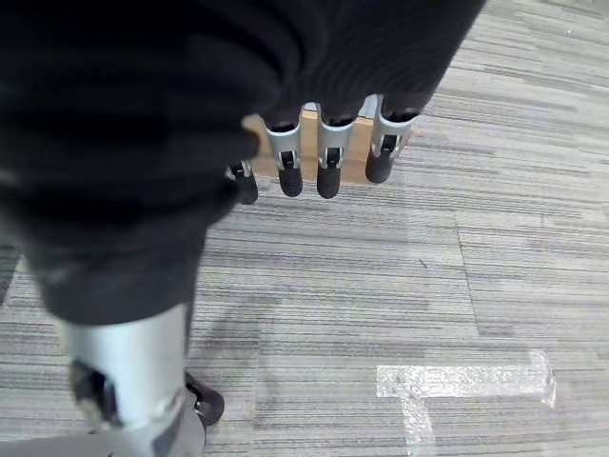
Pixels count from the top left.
Weighing the spot at x=228, y=436 against the spot at x=330, y=173 for camera distance, the nearer is the spot at x=330, y=173.
Weighing the spot at x=428, y=90 against the spot at x=554, y=104 for camera distance, the nearer is the spot at x=428, y=90.
By my estimate, the spot at x=348, y=397 is 0.534 m from the camera.
